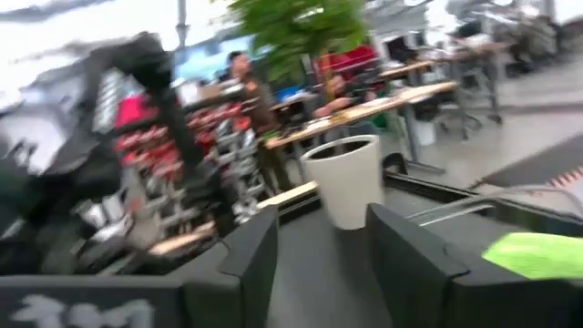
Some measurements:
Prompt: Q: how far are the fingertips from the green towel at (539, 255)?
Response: Approx. 7.1 inches

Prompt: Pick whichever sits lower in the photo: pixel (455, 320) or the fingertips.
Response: Pixel (455, 320)

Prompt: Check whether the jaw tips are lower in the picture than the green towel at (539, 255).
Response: No

